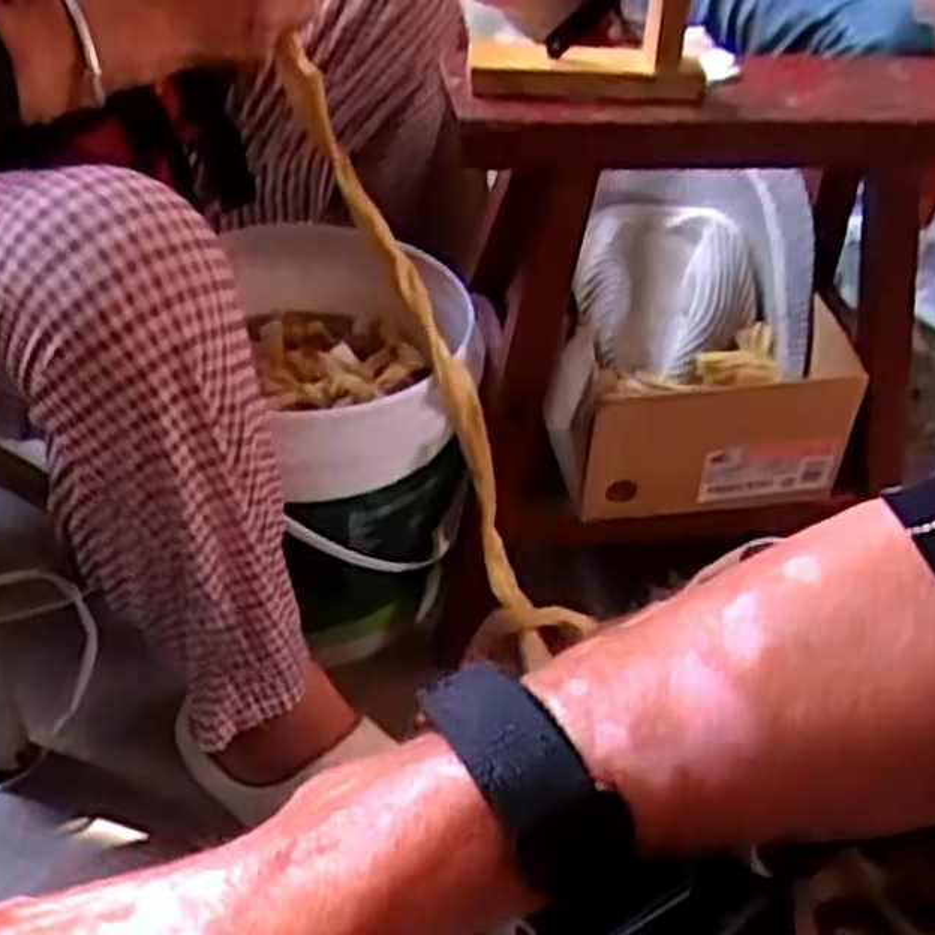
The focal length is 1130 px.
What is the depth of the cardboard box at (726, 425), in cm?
86.9
